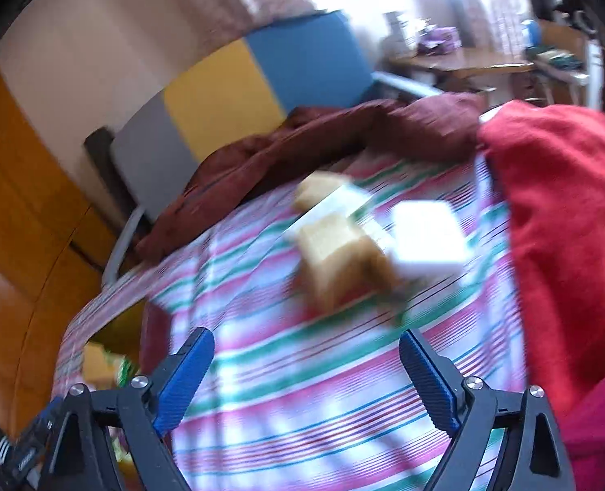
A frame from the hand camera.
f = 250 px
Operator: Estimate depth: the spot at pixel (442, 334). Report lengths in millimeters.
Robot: 190 millimeters
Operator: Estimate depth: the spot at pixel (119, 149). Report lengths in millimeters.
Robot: 833 millimeters
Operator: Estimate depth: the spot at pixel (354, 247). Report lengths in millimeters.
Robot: 226 millimeters
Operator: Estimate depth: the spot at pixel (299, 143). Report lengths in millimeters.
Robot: 397 millimeters
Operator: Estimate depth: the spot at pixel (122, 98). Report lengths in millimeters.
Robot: 841 millimeters
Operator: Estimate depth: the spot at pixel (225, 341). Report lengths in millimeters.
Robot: 272 millimeters
